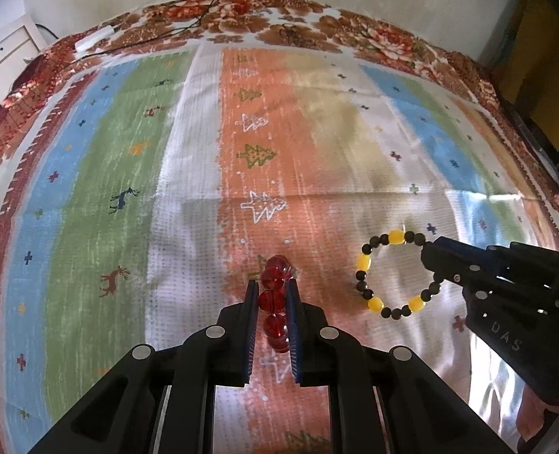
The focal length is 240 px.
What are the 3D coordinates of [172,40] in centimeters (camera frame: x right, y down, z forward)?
(-26.4, -47.6, 42.3)

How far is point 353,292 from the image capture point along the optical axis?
0.20m

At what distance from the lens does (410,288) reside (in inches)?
8.14

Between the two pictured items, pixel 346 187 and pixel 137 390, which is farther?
pixel 346 187

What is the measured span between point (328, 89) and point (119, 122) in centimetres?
33.8

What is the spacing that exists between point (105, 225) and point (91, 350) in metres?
0.12

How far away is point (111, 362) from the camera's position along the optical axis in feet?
0.43

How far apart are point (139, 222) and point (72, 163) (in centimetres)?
16.1

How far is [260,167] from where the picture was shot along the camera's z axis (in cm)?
25.1

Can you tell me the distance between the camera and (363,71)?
444mm

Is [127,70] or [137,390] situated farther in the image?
[127,70]

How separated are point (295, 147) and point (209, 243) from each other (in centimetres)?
15.4

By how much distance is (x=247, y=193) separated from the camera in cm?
23.2

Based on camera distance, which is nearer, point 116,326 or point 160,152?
point 116,326

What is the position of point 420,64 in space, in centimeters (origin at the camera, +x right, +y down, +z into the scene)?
(50.0, -56.9, 58.2)

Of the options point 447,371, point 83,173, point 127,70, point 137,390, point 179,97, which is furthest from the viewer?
point 127,70

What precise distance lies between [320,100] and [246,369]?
0.37 m

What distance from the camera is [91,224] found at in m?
0.18

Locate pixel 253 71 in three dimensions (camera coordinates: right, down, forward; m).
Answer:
(-0.044, -0.274, 0.356)

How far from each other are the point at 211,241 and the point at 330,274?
108mm

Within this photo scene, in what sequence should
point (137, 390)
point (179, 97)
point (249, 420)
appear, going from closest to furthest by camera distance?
point (137, 390), point (249, 420), point (179, 97)

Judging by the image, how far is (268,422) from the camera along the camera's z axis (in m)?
0.13

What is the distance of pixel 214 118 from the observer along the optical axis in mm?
282
